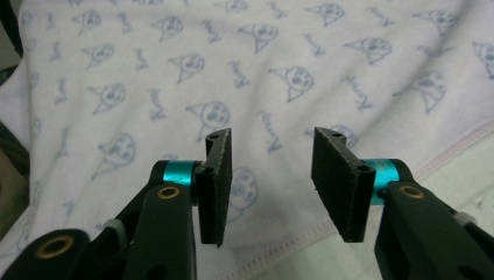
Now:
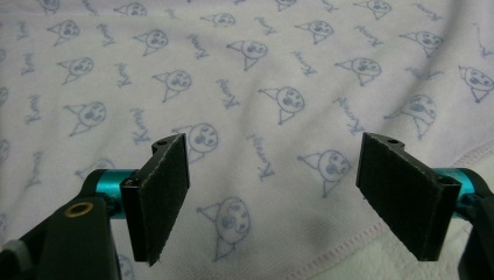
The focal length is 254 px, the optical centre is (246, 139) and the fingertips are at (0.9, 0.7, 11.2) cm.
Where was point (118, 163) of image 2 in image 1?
[136, 138]
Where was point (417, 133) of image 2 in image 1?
[425, 107]
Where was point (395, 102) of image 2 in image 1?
[404, 79]
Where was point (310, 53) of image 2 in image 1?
[320, 34]
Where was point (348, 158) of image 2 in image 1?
[355, 132]
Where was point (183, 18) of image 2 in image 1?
[197, 5]
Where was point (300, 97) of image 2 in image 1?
[308, 76]
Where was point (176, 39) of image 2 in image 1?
[190, 24]
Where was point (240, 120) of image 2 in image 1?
[250, 98]
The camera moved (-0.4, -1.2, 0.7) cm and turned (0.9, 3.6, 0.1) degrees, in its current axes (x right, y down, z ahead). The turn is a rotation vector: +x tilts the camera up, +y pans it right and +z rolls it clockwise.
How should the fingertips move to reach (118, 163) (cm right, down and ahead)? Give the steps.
Match in image 1: (136, 138)
Lens distortion: small
Without the rotation = (136, 138) rotated by (-0.9, -3.6, -0.1) degrees = (116, 142)
Parallax in y = 142 − 163 = -21 px
Pixels from centre = 142 − 139 = 3 px
Depth = (focal length × move down − pixels from centre × move ahead) / parallax = (254 × (-1.2) − 3 × 0.7) / (-21) = (-304.8 − 2.1) / (-21) = -306.9 / (-21) = 14.6 cm
Right of the camera = (x − centre x) × depth / focal length = (118 − 246) × 14.6 / 254 = -7.4 cm
Down from the camera = (y − centre y) × depth / focal length = (163 − 139) × 14.6 / 254 = 1.4 cm
Offset = (right, down, depth) − fingertips = (-7.4, 1.4, 14.6) − (0.9, 0.7, 11.2) = (-8.3, 0.7, 3.4) cm
Between the fingers? no
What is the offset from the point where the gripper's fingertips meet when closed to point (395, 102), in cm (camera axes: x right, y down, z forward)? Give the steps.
Match in image 1: (404, 79)
Lens distortion: small
Without the rotation = (404, 79) rotated by (-0.9, -3.6, -0.1) degrees = (382, 85)
Parallax in y = 85 − 102 = -17 px
Pixels from centre = 85 − 139 = -54 px
Depth = (focal length × move down − pixels from centre × move ahead) / parallax = (254 × (-1.2) − (-54) × 0.7) / (-17) = (-304.8 − (-37.8)) / (-17) = -267 / (-17) = 15.7 cm
Right of the camera = (x − centre x) × depth / focal length = (395 − 246) × 15.7 / 254 = 9.2 cm
Down from the camera = (y − centre y) × depth / focal length = (102 − 139) × 15.7 / 254 = -2.3 cm
Offset = (right, down, depth) − fingertips = (9.2, -2.3, 15.7) − (0.9, 0.7, 11.2) = (8.3, -3.0, 4.5) cm
Between the fingers? no
